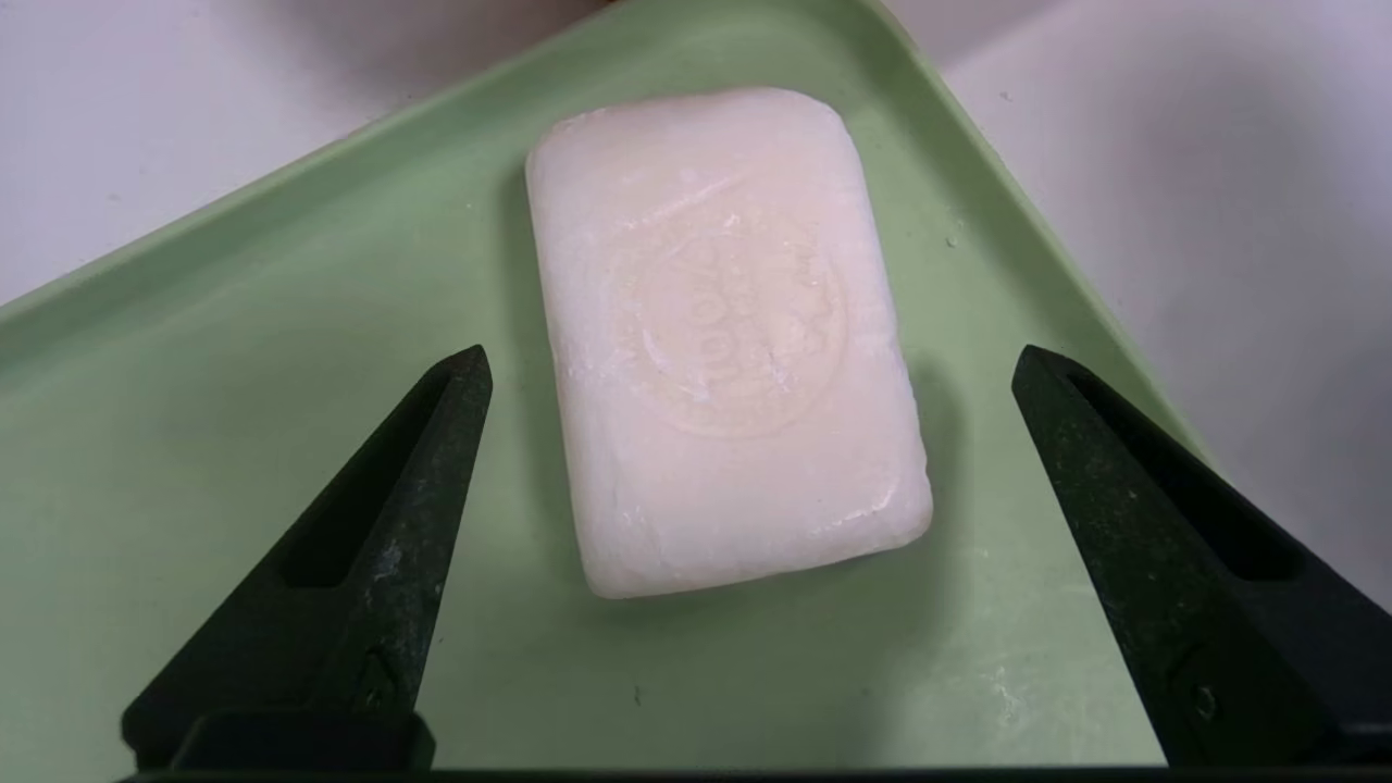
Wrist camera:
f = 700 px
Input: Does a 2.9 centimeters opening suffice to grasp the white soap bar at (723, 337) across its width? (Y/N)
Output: N.
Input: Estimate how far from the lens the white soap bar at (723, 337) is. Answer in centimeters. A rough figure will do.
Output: 12 centimeters.
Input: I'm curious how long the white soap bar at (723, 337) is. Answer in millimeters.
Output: 84 millimeters.
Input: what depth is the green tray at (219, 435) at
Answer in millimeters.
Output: 136 millimeters.
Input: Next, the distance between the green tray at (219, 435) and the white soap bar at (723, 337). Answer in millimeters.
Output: 101 millimeters.
